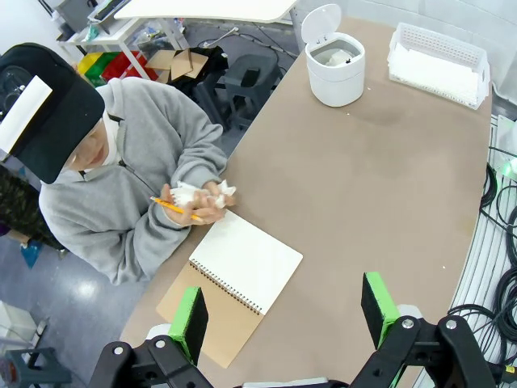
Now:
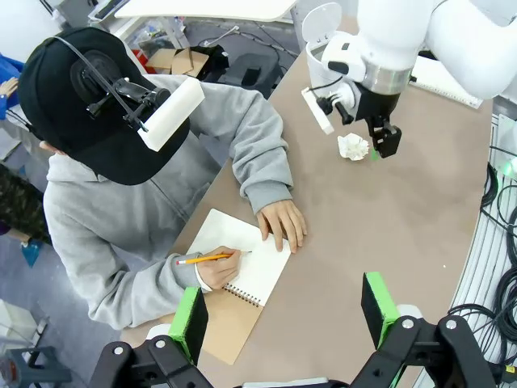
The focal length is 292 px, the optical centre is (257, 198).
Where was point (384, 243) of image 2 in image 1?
[383, 244]
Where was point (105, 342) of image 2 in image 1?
[105, 342]
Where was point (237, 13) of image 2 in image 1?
[236, 14]
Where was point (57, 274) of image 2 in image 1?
[57, 275]
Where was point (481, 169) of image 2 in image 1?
[480, 169]
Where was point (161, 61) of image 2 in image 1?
[161, 62]
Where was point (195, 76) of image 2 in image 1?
[194, 78]
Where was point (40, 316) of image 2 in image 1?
[40, 317]
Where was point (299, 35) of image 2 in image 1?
[298, 36]
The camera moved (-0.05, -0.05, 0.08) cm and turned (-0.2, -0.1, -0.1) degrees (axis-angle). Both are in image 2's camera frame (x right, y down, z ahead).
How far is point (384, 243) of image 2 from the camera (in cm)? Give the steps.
Same point in image 1: (383, 244)
Lens distortion: too large to triangulate
Depth ≈ 53.8 cm
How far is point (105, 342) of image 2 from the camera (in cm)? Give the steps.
Same point in image 1: (105, 342)
Lens distortion: too large to triangulate
Depth ≈ 148.9 cm
